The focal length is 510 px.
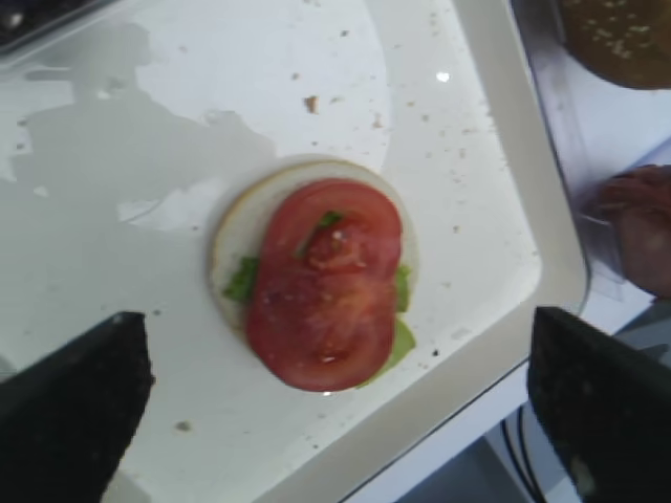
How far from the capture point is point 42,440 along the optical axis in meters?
0.08

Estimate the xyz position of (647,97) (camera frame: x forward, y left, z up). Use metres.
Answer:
(0.285, -0.171, 0.071)

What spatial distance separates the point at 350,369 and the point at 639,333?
31.6 cm

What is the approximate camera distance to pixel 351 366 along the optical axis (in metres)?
0.22

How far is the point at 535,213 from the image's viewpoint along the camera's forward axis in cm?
26.8

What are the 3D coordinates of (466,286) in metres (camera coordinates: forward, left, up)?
(0.273, -0.069, -0.031)

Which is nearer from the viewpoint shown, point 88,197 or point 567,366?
point 567,366

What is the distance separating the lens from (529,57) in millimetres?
219

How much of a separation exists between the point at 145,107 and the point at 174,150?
0.02 metres

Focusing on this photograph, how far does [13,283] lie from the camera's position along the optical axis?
0.618 ft

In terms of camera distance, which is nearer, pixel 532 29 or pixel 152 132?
pixel 152 132

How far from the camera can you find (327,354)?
8.32 inches

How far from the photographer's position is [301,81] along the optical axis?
207mm

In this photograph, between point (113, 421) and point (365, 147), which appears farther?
point (365, 147)

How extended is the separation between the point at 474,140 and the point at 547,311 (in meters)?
0.15

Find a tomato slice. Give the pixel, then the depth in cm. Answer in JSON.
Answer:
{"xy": [325, 284], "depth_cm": 20.4}

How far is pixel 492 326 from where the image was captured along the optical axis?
28.8 cm

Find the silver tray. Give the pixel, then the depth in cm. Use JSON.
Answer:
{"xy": [523, 262], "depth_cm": 28.4}

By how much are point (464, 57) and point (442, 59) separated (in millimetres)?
12
